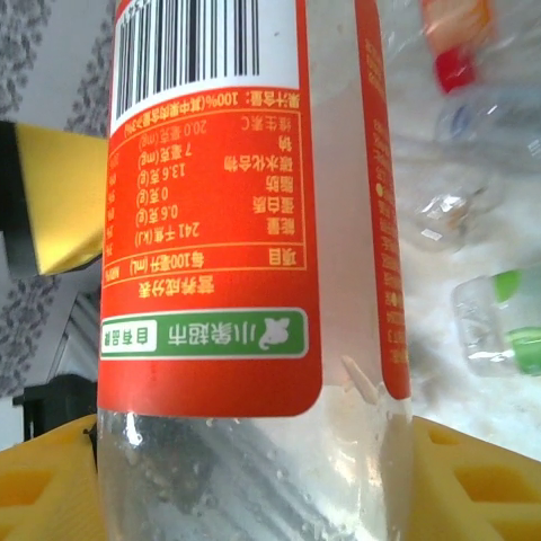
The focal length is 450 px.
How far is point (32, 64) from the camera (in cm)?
58.8
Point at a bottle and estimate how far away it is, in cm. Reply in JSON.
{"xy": [255, 372], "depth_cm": 6.1}
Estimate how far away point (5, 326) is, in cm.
67.7
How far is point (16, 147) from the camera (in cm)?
16.4
